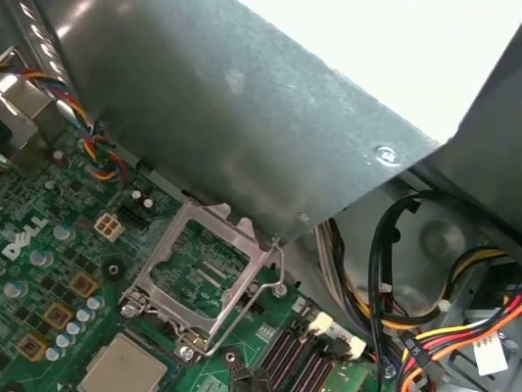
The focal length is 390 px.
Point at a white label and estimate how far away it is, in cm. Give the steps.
Position in the image: (488, 348)
Edge pixels: (484, 338), (494, 373)
Apparent span = √((494 − 484)² + (373 − 338)²) = 36 px
True span ≈ 1.7 cm
Depth = focal length × true span ÷ apparent span = 390 × 1.7 ÷ 36 = 18.4 cm
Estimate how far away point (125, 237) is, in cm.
20.6
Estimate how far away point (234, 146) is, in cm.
13.7
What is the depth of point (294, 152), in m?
0.12
